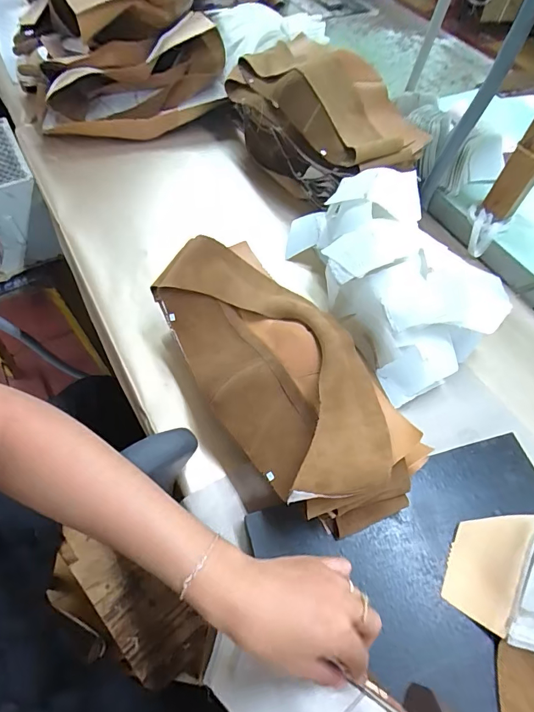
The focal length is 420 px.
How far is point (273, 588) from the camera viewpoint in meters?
0.300

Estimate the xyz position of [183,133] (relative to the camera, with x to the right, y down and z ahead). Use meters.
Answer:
(-0.146, -0.390, 0.741)

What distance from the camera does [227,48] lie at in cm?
82.6

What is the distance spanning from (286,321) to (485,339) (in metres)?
0.272

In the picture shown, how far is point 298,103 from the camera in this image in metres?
0.578

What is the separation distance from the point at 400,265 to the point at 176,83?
1.836 ft

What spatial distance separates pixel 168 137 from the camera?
0.732 m

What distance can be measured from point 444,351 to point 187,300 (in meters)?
0.296

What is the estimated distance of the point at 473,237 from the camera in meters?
0.614

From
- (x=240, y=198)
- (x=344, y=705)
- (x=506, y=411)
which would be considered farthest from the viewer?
(x=240, y=198)

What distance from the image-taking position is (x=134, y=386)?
1.642 ft

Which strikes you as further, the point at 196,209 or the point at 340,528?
the point at 196,209

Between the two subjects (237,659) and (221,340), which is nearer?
(237,659)

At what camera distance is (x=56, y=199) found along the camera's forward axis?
26.73 inches

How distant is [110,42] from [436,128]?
0.543 meters

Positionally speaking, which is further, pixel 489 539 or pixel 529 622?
pixel 489 539

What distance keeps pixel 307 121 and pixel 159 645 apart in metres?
0.720

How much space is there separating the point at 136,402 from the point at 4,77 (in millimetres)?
783

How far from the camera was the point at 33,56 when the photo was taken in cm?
67.9

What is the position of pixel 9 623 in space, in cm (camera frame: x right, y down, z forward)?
(-22.5, 23.3, 36.8)

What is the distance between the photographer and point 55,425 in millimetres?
317

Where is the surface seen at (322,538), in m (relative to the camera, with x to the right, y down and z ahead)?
(0.052, 0.168, 0.391)

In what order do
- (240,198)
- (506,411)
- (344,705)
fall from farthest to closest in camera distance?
1. (240,198)
2. (506,411)
3. (344,705)
